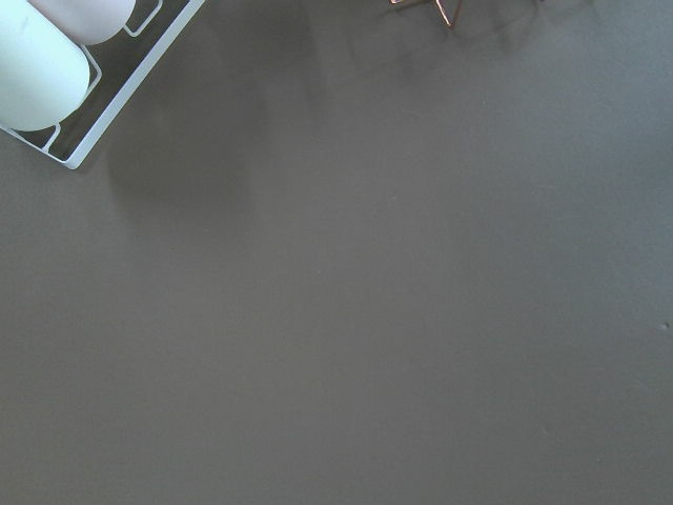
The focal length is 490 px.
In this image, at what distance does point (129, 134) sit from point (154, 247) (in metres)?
0.107

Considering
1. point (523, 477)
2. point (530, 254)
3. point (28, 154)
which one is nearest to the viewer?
point (523, 477)

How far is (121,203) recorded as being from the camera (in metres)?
0.409

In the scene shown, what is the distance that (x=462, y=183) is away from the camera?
1.325ft

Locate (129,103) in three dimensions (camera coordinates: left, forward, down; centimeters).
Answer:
(18.3, 43.1, -13.4)

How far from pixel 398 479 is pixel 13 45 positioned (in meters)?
0.379

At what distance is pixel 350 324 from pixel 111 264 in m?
0.199

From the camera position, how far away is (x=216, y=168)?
41.4 cm

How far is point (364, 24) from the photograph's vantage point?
44.3 centimetres

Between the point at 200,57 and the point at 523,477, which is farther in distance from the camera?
the point at 200,57

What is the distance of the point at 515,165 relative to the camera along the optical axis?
40.6 cm

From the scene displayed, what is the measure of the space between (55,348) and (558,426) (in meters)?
0.387

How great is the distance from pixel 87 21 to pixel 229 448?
32.1 cm

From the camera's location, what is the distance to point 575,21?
437 mm

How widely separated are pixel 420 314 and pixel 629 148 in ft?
0.740

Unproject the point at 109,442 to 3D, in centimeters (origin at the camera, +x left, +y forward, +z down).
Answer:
(16.9, 36.4, 13.9)

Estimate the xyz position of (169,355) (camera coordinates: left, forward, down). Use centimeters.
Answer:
(12.9, 37.8, 7.7)

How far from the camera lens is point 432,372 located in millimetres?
369

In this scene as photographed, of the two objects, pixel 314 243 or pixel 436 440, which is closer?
pixel 436 440

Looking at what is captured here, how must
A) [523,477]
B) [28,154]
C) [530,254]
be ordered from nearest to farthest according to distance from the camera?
[523,477], [530,254], [28,154]

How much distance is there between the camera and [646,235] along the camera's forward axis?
0.389 m

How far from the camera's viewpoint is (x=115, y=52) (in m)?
0.434

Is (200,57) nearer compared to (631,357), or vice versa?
(631,357)
